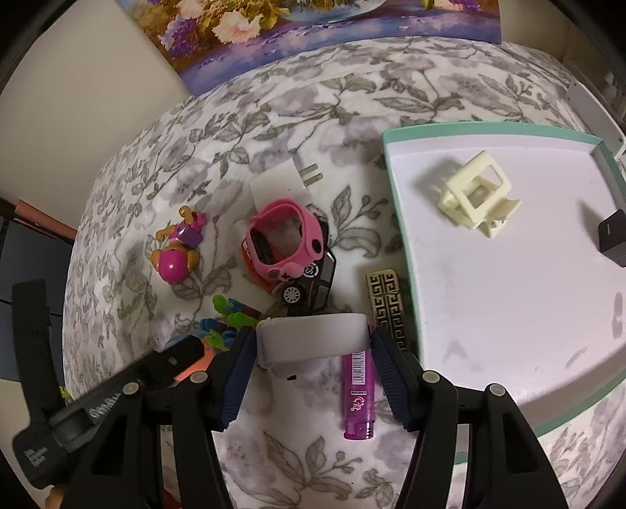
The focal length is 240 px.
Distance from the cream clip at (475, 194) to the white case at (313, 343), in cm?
15.7 cm
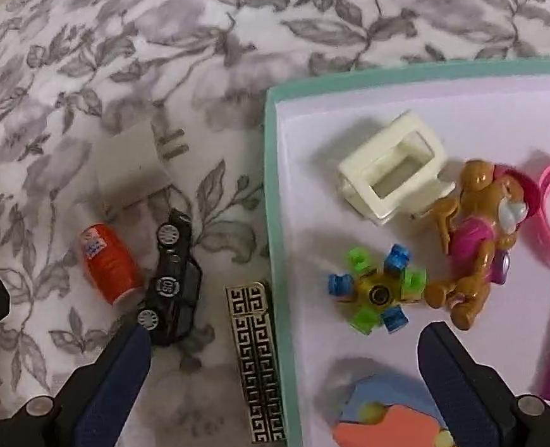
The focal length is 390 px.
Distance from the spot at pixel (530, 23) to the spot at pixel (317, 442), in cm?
31.8 cm
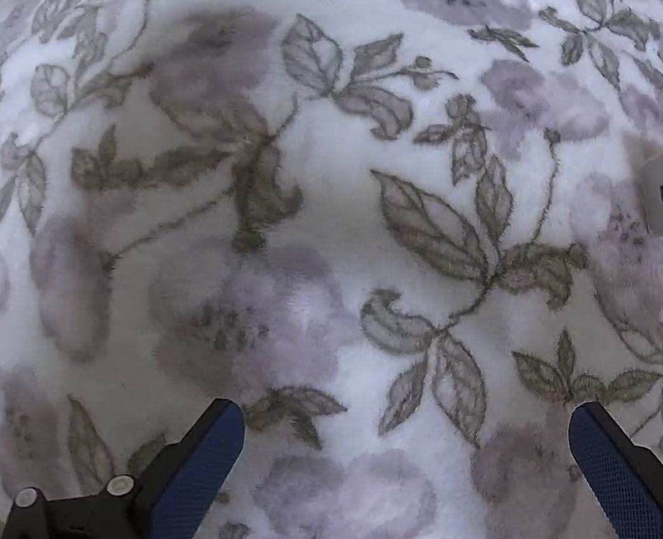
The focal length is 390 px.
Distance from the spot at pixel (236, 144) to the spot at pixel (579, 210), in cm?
14.7 cm
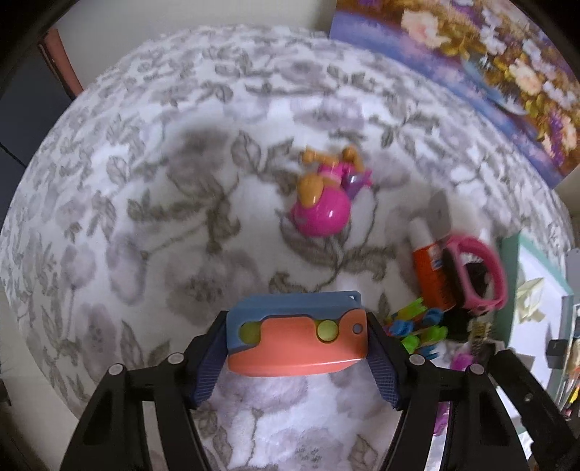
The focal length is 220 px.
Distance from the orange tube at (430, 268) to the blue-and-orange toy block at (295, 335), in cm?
11.2 cm
